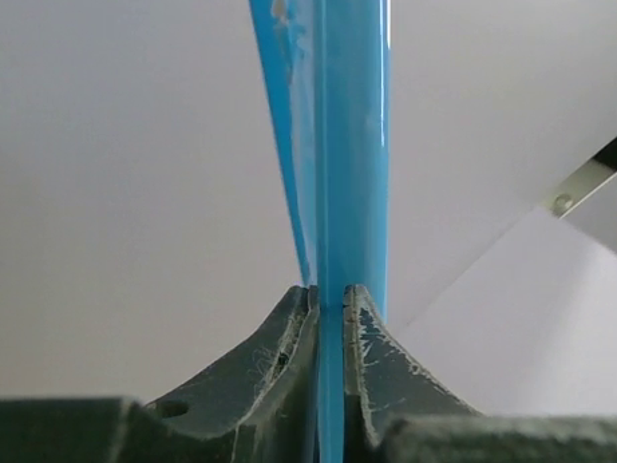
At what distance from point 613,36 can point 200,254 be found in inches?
31.81

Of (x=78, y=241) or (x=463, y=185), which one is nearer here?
(x=78, y=241)

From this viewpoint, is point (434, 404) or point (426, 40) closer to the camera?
point (434, 404)

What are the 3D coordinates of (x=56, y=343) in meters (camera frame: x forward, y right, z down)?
(0.649, -0.268, 0.119)

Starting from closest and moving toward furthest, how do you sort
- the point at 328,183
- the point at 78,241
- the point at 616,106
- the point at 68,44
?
the point at 328,183 < the point at 68,44 < the point at 78,241 < the point at 616,106

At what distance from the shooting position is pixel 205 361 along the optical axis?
796 mm

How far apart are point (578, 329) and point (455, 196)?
0.30 meters

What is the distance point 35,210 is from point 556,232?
2.820 feet

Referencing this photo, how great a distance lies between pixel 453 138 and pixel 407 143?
94 mm

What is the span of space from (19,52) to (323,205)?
1.390 ft

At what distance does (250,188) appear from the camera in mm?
676

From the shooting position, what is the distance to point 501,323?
38.43 inches

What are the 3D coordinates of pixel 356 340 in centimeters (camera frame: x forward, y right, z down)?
(10.4, 0.9, 1.9)

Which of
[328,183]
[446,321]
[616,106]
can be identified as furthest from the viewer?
[616,106]

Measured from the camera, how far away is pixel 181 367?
776mm

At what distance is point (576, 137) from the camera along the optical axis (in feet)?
3.48

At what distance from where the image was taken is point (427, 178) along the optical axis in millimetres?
857

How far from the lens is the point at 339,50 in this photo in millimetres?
141

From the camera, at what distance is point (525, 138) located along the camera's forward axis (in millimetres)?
956

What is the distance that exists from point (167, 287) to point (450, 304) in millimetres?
540

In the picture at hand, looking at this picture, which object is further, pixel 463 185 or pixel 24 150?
pixel 463 185

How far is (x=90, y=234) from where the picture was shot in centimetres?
59.8

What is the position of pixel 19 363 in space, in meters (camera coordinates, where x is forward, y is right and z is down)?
(0.637, -0.300, 0.137)
